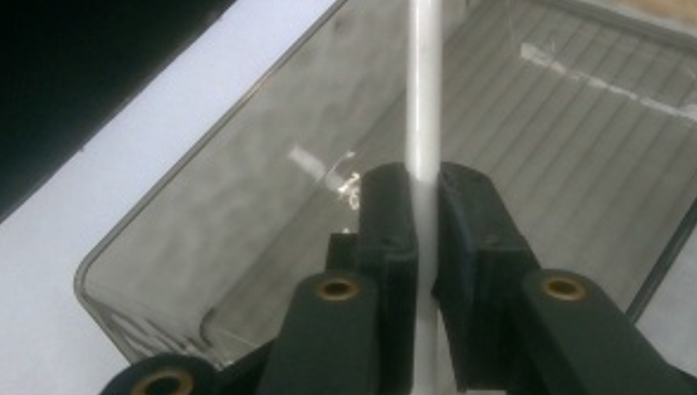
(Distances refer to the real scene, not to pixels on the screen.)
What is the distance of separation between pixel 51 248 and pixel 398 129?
0.209 metres

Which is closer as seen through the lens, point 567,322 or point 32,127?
point 567,322

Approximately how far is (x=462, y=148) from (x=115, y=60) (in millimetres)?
1137

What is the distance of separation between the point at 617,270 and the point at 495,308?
15.3cm

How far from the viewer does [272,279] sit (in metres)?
0.247

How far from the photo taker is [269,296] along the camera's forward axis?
0.802ft

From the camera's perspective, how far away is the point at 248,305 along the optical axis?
0.246 m

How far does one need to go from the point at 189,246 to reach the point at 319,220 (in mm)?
62

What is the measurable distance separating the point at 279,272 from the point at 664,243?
0.543ft

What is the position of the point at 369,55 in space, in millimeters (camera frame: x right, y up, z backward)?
(11, 68, -246)

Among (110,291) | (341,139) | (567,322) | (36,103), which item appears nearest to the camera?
(567,322)

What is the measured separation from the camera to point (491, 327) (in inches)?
2.90

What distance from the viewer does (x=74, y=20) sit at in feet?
3.513

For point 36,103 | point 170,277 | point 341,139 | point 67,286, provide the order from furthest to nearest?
point 36,103 → point 67,286 → point 341,139 → point 170,277

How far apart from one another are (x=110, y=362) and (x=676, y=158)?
0.902 feet

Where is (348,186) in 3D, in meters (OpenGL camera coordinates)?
(0.000, 0.006, -0.258)

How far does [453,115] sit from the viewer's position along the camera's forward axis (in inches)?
10.10

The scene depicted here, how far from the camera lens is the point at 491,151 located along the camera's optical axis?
241 mm

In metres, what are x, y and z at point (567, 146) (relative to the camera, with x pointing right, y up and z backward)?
(0.100, 0.023, -0.230)

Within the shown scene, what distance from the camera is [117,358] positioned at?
25.8cm

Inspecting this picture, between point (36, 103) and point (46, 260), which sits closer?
point (46, 260)

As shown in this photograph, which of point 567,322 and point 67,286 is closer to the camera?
point 567,322

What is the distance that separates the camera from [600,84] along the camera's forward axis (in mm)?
238
